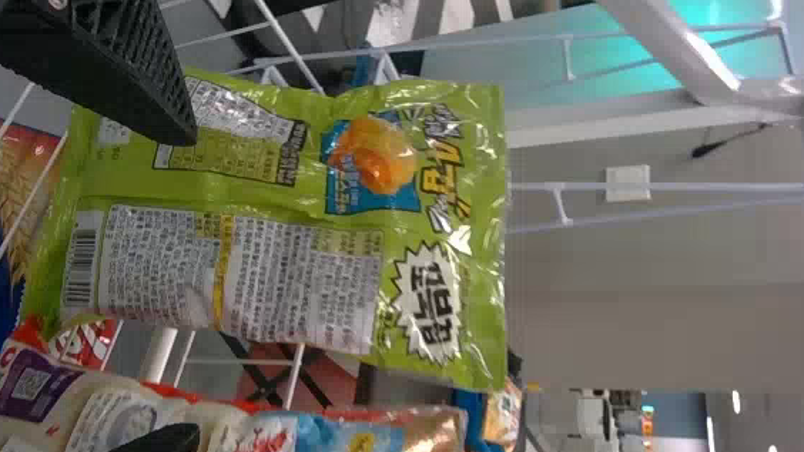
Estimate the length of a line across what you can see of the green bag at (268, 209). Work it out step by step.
Actual size ≈ 22.1 cm
Edge pixels: (58, 183), (502, 240)
Size in the image = sqrt((502 - 58)^2 + (240 - 183)^2) = 448 px
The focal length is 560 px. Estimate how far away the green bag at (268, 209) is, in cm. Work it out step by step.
Depth = focal length * actual size / size in the image = 560 * 22.1 / 448 = 27.6 cm
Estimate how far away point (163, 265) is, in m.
0.253
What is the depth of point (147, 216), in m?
0.258
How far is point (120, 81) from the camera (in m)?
0.116
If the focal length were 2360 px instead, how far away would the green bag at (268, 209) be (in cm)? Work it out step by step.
Depth = focal length * actual size / size in the image = 2360 * 22.1 / 448 = 116.4 cm
